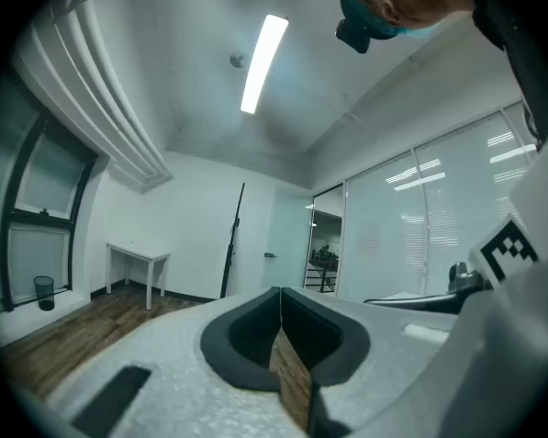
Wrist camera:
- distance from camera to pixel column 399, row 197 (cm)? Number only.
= 121.3
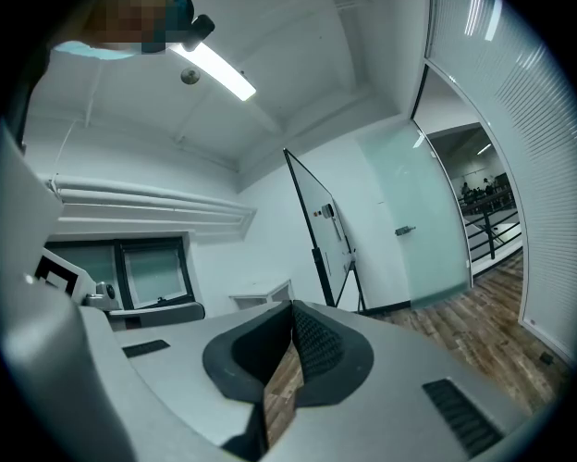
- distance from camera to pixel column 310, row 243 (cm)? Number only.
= 200.1
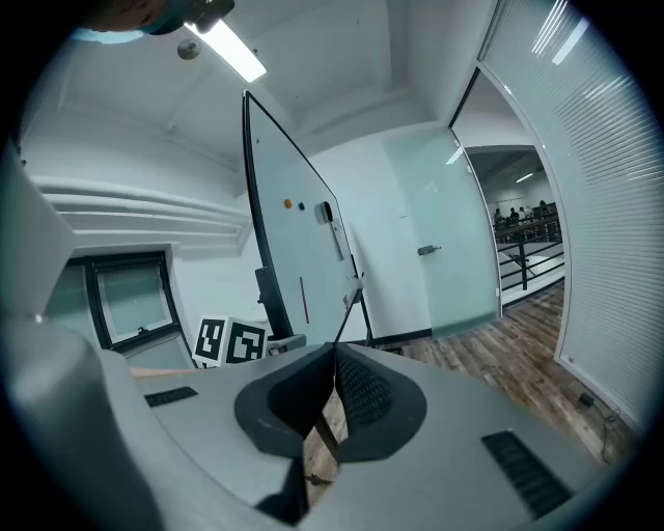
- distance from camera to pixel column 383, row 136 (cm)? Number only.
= 149.7
